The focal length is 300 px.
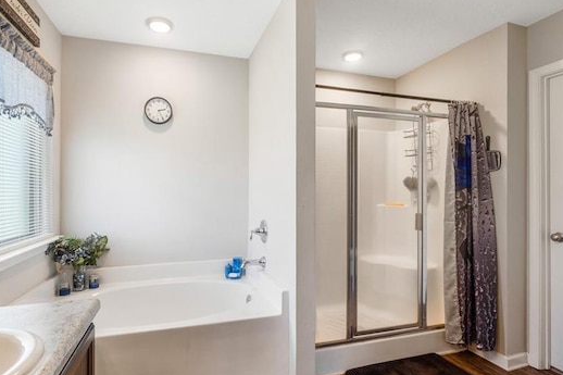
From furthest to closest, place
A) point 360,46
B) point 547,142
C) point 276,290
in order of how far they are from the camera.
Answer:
point 360,46
point 547,142
point 276,290

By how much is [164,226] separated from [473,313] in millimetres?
2562

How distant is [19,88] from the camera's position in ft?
5.32

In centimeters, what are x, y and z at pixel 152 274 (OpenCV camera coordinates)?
(-109, 74, 247)

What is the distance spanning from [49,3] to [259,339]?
8.38ft

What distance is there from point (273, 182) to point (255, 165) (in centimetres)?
48

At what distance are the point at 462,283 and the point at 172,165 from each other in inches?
99.1

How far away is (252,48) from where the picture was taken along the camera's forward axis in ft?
8.53

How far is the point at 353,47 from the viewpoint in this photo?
2653 mm

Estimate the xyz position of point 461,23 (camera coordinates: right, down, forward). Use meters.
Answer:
(1.33, -1.22, 2.30)

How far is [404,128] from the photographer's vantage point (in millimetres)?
2504

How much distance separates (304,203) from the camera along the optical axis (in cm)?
174

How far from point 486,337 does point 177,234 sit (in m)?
2.53

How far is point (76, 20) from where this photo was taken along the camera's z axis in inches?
84.1

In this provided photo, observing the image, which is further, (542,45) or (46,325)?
(542,45)

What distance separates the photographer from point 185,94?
262cm

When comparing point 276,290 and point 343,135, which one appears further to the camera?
point 343,135

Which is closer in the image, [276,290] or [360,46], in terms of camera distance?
[276,290]

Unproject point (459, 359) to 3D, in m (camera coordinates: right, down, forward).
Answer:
(1.36, 1.32, 2.32)

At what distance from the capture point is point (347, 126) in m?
2.29

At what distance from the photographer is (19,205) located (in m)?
1.80

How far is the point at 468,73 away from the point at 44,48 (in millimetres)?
3259

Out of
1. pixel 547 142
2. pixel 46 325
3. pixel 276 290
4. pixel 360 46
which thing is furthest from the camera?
pixel 360 46
